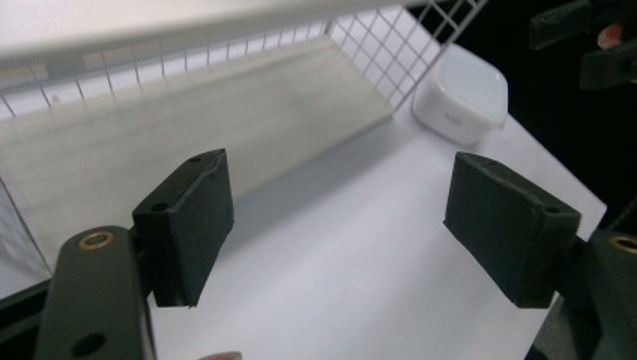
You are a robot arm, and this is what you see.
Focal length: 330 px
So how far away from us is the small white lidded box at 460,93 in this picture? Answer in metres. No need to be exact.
It's roughly 0.41 m from the lens.

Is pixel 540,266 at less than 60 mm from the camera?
no

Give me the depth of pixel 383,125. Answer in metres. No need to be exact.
Pixel 383,125 sits about 0.43 m away.

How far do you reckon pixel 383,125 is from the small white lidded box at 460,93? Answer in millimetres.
102 mm or so.

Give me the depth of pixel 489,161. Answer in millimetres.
Looks like 97 mm.

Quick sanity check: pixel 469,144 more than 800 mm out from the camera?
no

